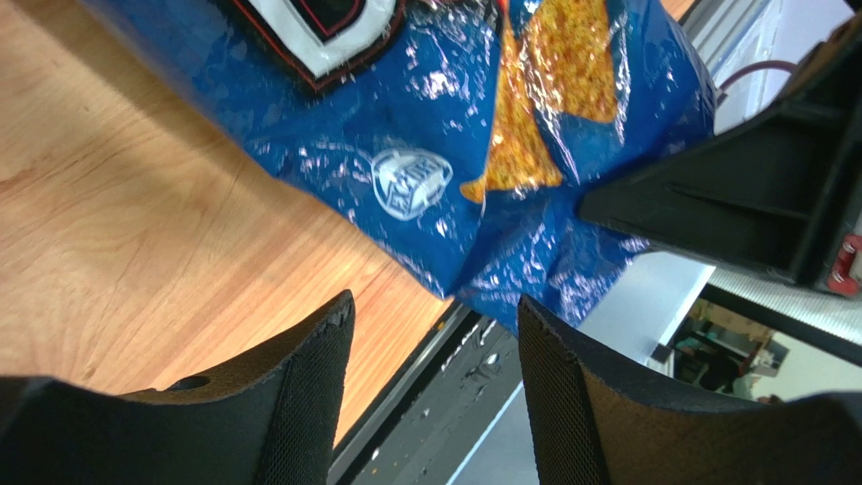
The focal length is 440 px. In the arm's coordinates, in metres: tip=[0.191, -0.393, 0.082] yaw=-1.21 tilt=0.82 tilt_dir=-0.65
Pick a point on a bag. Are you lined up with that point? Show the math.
Bag: at (444, 112)
Going straight down, the gripper lands at: (331, 235)
Error right in the image ≈ 0.015 m
Error up in the image ≈ 0.060 m
Image right, in the arm's axes = (cos(yaw), sin(yaw)) = (cos(-1.21), sin(-1.21)) = (0.353, -0.936)
Image up, in the arm's axes = (-sin(yaw), cos(yaw)) = (0.936, 0.353)
Move = error right * image right + error up * image up = 0.015 * (0.353, -0.936) + 0.060 * (0.936, 0.353) = (0.061, 0.007) m
Target = tip + move = (0.191, -0.393) + (0.061, 0.007) = (0.252, -0.386) m
Length of the move = sqrt(0.061^2 + 0.007^2) = 0.061 m
Lined up (within 0.02 m)? 0.061 >= 0.02, so no
